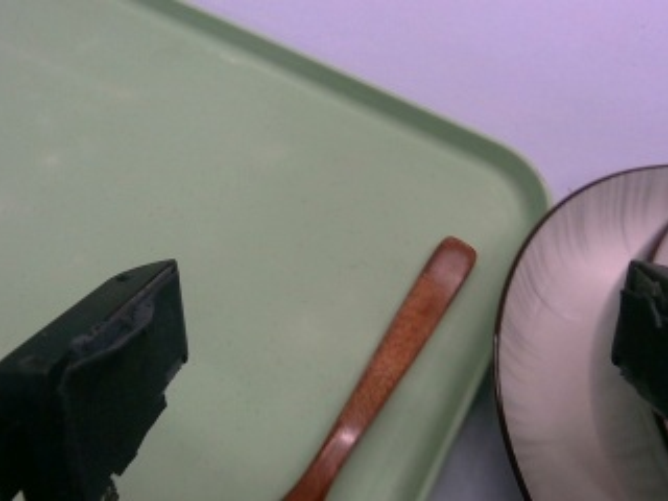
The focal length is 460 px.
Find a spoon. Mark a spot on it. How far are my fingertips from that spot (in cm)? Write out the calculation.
Where the fingertips would meet: at (394, 276), depth ~ 11.2 cm
Spoon: at (437, 284), depth ~ 17.3 cm
Ahead = object depth - fingertip depth = 17.3 - 11.2 = 6.1 cm
Right of the fingertips ~ 2.1 cm
Down from the fingertips ~ 0.7 cm
Straight-line distance = sqrt(ahead**2 + right**2 + down**2) = sqrt(6.1**2 + 2.1**2 + 0.7**2) = 6.5 cm
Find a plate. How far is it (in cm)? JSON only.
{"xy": [591, 454], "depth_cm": 14.4}
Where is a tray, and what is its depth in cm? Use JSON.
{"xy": [136, 140], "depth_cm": 21.0}
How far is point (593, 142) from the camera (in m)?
0.222
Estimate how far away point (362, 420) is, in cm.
14.9
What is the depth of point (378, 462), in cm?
14.6
